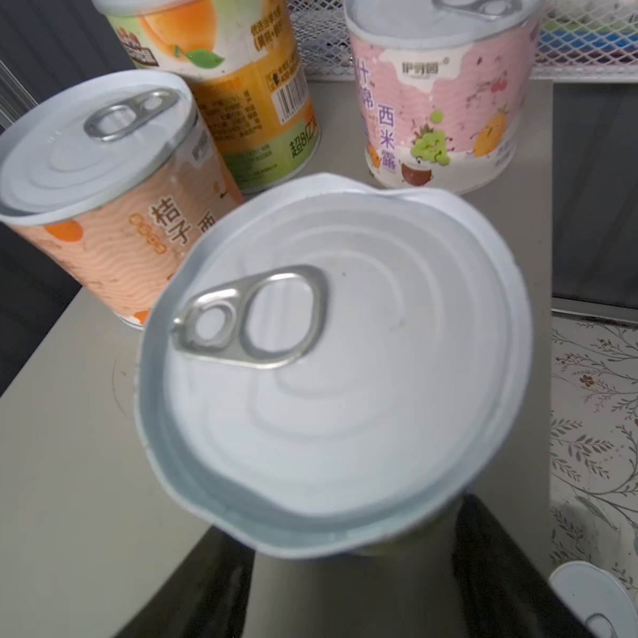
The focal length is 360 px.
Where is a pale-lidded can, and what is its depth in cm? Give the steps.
Position in the image: (105, 176)
Edges: (50, 256), (186, 86)
Span in the image = sqrt((186 - 50)^2 + (256 - 86)^2) = 218 px
Physical span: about 7.3 cm
Distance from the camera = focal length * physical span / span in the image = 360 * 7.3 / 218 = 12.1 cm
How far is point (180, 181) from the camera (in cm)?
11.8
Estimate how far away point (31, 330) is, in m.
0.614
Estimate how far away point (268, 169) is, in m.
0.183
